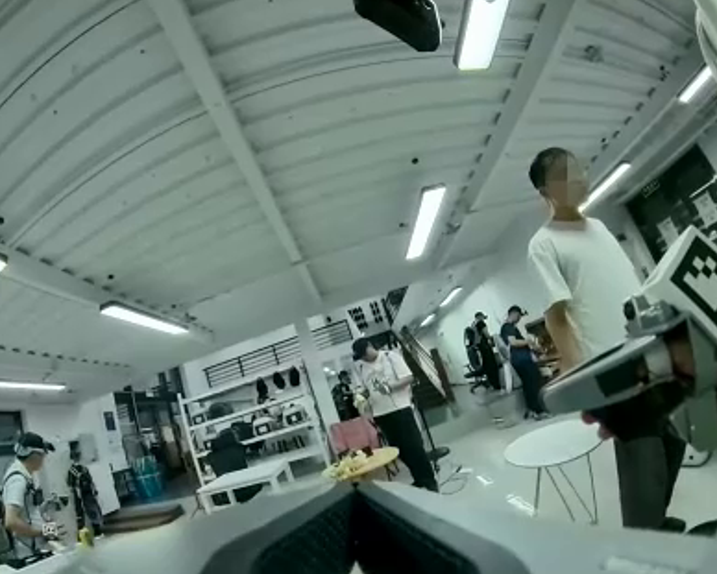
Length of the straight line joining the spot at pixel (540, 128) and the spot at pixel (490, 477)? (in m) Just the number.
3.37
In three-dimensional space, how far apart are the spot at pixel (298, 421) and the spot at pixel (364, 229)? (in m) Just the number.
2.70
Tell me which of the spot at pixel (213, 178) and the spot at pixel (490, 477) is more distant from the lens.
spot at pixel (490, 477)
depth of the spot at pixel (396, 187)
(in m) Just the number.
2.67
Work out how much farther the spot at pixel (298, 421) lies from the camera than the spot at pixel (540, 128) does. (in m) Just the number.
1.19
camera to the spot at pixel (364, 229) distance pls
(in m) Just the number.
3.20
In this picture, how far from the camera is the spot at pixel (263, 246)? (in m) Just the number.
2.80
